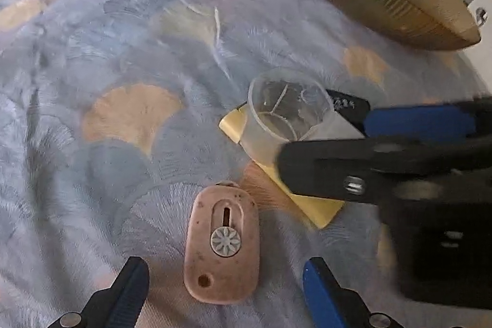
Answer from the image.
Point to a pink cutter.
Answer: [221, 247]
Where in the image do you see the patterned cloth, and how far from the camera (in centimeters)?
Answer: [35, 134], 13.4 cm
